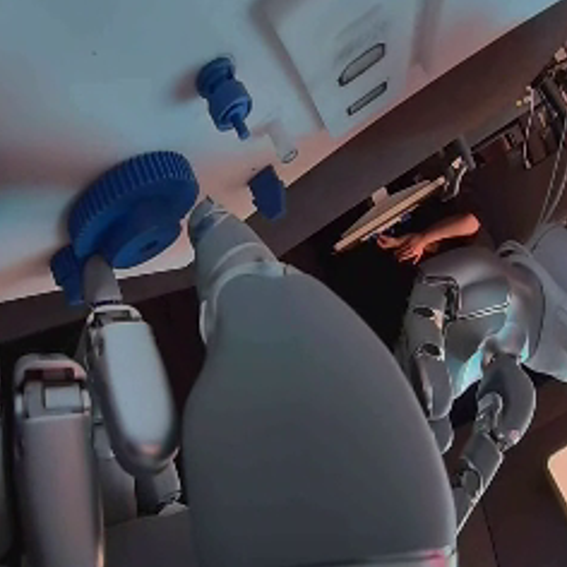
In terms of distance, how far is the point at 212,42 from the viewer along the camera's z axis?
3.28 inches

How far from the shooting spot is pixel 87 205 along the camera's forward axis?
0.324ft

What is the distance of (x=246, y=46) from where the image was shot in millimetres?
94

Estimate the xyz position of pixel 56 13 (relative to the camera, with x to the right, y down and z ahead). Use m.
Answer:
(-0.041, -0.045, 0.045)

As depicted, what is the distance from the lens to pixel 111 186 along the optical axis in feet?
0.327

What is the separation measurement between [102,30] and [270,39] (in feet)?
0.185

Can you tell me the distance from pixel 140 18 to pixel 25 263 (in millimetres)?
104

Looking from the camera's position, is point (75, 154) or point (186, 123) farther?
point (186, 123)

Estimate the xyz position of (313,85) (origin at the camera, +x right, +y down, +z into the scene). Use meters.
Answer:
(0.015, -0.063, 0.124)

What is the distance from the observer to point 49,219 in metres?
0.100

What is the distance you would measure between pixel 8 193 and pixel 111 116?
0.039 metres

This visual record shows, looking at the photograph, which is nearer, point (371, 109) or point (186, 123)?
point (186, 123)

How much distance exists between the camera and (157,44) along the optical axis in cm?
7.1

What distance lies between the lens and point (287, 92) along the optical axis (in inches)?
5.20

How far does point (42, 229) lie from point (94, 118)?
0.168 feet

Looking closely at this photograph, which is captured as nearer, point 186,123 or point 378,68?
point 186,123

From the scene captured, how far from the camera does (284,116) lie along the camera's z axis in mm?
151
